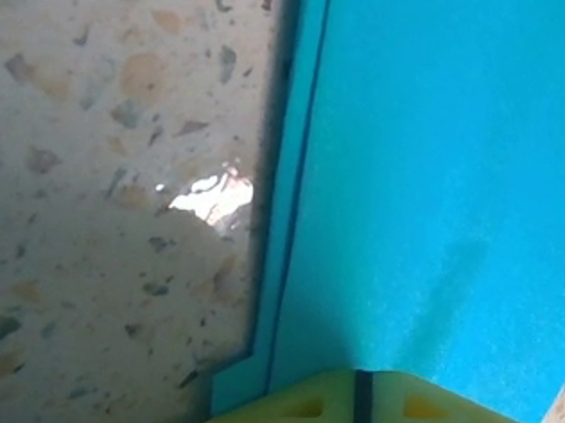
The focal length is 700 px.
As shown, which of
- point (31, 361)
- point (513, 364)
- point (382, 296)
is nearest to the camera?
point (31, 361)

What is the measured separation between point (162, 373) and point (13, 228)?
24 mm

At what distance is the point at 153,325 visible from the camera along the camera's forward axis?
0.075 metres

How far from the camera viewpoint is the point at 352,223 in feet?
0.277

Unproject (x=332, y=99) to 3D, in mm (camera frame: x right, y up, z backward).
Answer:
(6, 13, -77)

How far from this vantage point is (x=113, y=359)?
7.3cm

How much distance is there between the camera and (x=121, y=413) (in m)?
0.076

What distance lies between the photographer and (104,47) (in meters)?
0.063

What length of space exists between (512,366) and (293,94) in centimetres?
6.9

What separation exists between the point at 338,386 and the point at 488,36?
4.9 centimetres

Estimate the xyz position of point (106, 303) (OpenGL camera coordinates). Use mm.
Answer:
(-17, -9, -71)

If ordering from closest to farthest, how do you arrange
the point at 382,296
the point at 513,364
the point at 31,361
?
the point at 31,361 → the point at 382,296 → the point at 513,364

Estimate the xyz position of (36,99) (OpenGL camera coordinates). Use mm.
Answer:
(-21, 10, -61)

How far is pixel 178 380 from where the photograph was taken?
79mm

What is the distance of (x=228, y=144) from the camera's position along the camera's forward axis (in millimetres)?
73

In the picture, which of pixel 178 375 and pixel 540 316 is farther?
pixel 540 316

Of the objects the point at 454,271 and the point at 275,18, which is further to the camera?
the point at 454,271

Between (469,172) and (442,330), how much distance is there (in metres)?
0.024

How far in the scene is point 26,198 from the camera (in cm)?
6.3

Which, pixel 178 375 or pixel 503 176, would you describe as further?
pixel 503 176

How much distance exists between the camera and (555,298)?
0.120 metres

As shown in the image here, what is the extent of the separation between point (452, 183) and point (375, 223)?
14 millimetres

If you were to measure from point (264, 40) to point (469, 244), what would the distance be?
0.046 m
